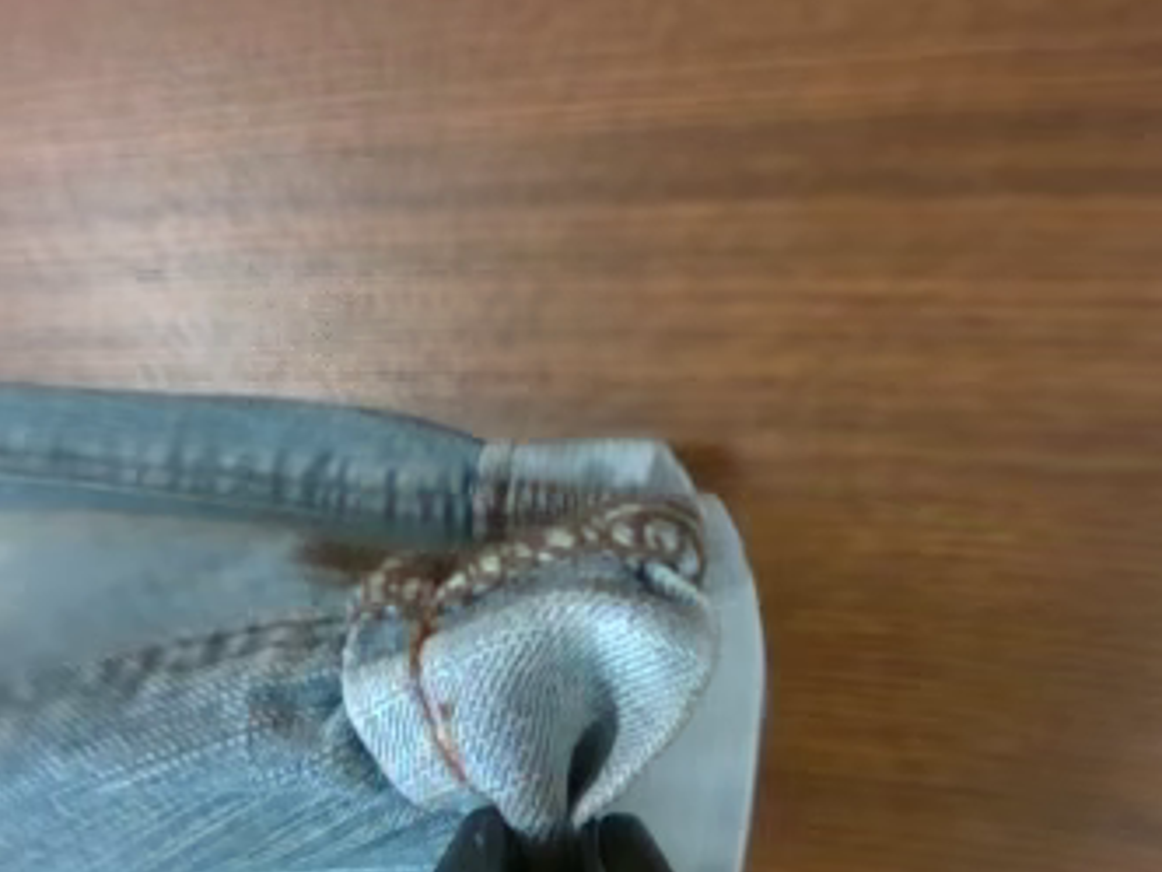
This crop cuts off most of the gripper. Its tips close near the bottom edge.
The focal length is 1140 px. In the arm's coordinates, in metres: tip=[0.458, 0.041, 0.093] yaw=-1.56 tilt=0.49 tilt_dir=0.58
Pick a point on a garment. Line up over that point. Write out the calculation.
Garment: at (12, 695)
Going straight down, the gripper lands at: (737, 650)
Offset right in the image ≈ -0.146 m
Offset up in the image ≈ -0.018 m
Image right, in the arm's axes = (cos(yaw), sin(yaw)) = (cos(-1.56), sin(-1.56)) = (0.011, -1.000)
Image up, in the arm's axes = (-sin(yaw), cos(yaw)) = (1.000, 0.011)
Move = offset right · image right + offset up · image up = -0.146 · (0.011, -1.000) + (-0.018) · (1.000, 0.011) = (-0.020, 0.146) m
Target = tip + move = (0.458, 0.041) + (-0.020, 0.146) = (0.438, 0.187) m
Distance to move = √((-0.020)² + 0.146²) = 0.147 m
Lined up before moving (within 0.02 m)? 0.147 ≥ 0.02, so no
